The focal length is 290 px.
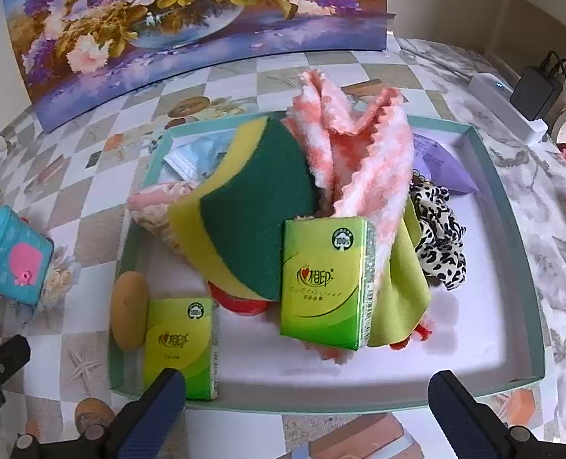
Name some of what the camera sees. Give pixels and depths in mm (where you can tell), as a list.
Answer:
- flower painting (186,19)
- blue face mask (195,156): 223 mm
- leopard-print fabric (439,232): 165 mm
- teal tray (520,255): 165 mm
- yellow-and-green sponge (261,198): 149 mm
- pink-and-white fluffy cloth (366,156): 158 mm

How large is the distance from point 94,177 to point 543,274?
18.60 inches

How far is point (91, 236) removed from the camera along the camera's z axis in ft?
0.807

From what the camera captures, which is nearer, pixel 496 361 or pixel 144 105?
pixel 496 361

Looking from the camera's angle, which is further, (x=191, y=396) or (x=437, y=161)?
(x=437, y=161)

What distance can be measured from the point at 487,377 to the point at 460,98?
328 mm

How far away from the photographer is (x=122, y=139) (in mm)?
315

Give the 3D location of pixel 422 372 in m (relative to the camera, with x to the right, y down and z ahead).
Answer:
(0.090, 0.089, 0.156)

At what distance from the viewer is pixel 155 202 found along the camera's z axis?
19.7 cm

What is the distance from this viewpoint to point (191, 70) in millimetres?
380

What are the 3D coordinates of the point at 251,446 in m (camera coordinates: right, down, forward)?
(-0.023, 0.135, 0.146)

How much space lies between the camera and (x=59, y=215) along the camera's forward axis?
273 mm

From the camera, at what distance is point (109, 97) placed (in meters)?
0.382

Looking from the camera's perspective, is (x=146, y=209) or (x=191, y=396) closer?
(x=191, y=396)

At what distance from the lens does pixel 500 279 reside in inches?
7.04

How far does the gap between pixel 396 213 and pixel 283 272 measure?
7.1cm

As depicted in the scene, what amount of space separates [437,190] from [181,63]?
387 mm

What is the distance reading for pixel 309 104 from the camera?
0.573 feet
